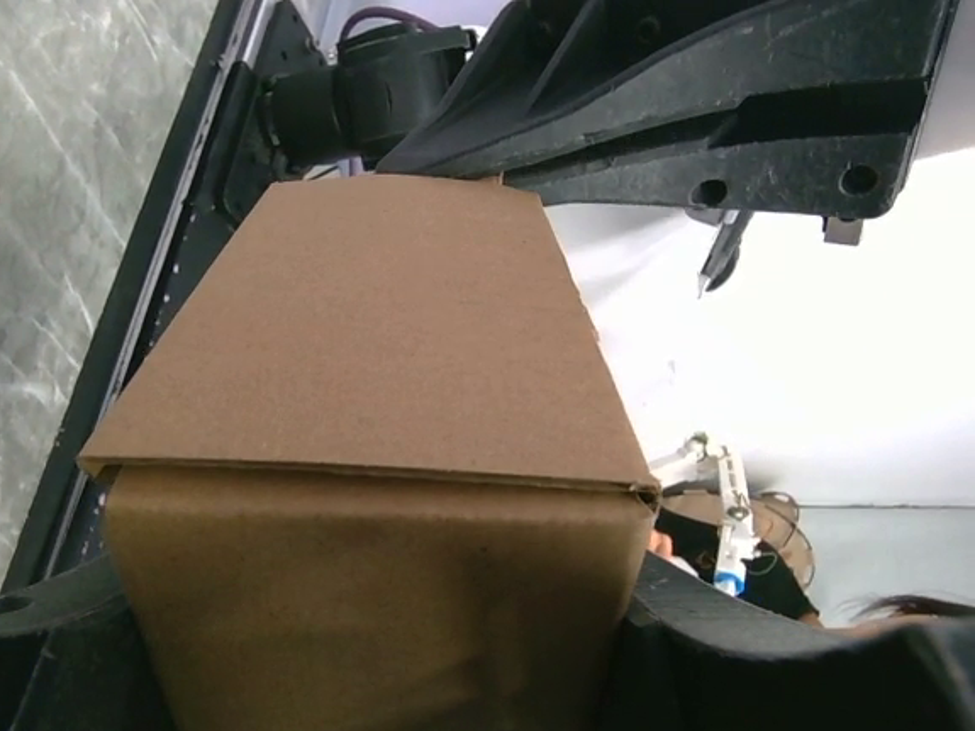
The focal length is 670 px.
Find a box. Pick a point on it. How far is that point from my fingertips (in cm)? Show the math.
Where the fingertips would meet: pixel (403, 490), depth ~ 14.9 cm
Box: pixel (382, 501), depth ~ 6.7 cm
Forward = object depth - fingertip depth = 6.7 - 14.9 = -8.2 cm
Right of the fingertips ~ 0.1 cm
Down from the fingertips ~ -0.9 cm
Total distance = sqrt(forward**2 + right**2 + down**2) = sqrt((-8.2)**2 + 0.1**2 + (-0.9)**2) = 8.2 cm
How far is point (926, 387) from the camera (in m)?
1.470
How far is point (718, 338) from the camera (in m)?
1.391
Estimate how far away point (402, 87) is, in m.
0.409
